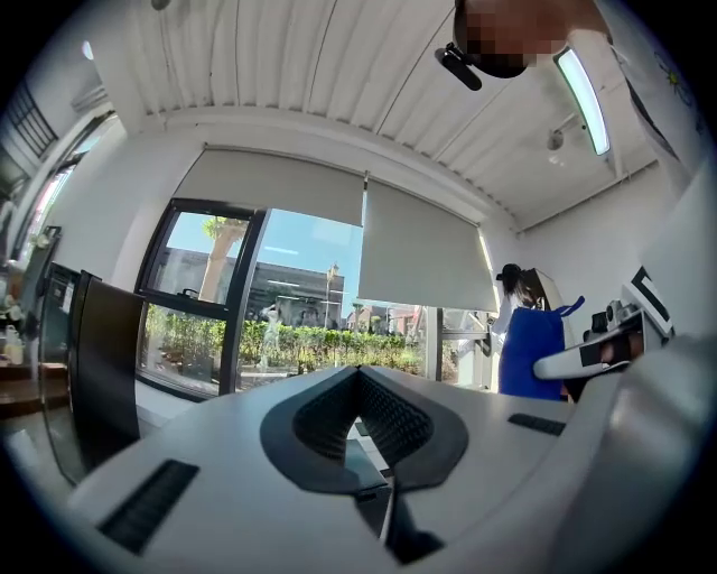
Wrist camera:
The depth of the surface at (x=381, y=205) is 61.3 in.
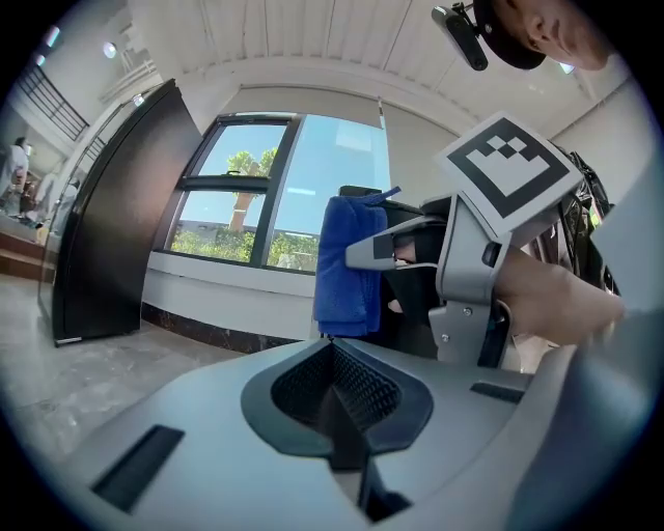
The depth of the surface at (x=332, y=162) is 47.2 in.
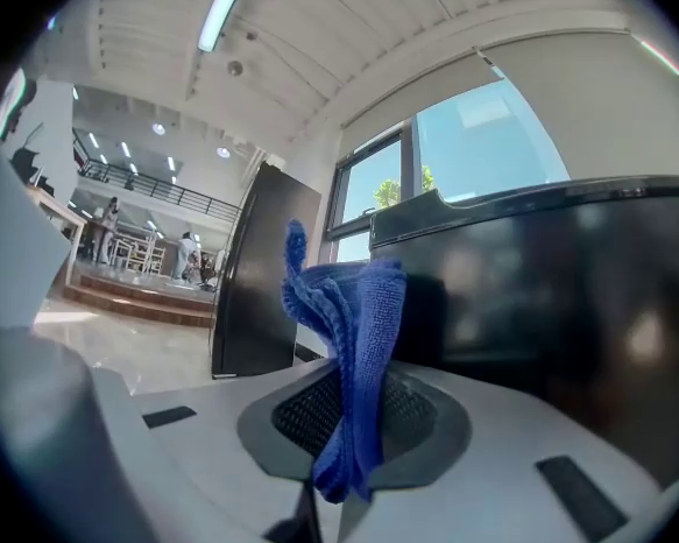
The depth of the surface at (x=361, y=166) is 63.6 in.
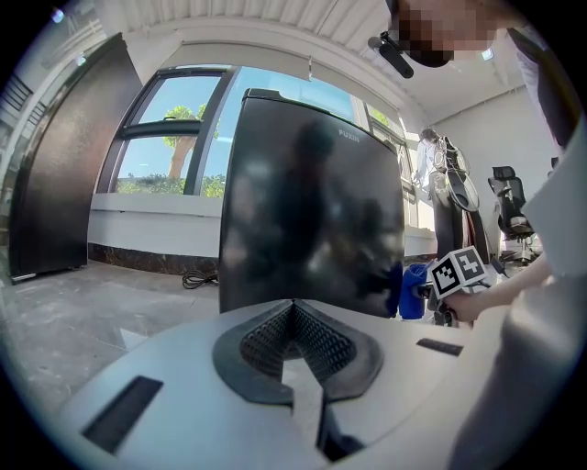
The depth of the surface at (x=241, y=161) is 7.0 in.
